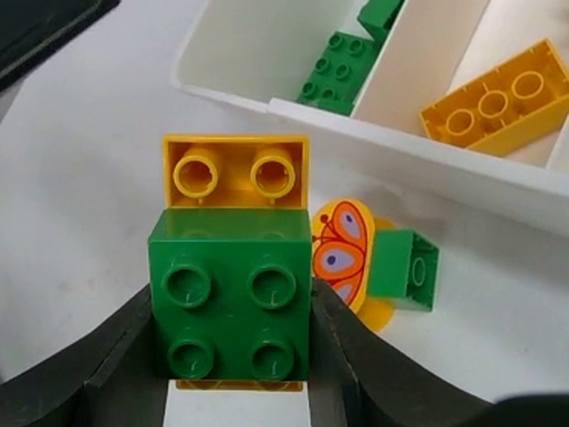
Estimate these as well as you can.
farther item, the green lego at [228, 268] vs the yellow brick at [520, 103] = The yellow brick
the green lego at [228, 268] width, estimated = 3cm
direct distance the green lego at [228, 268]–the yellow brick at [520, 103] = 20cm
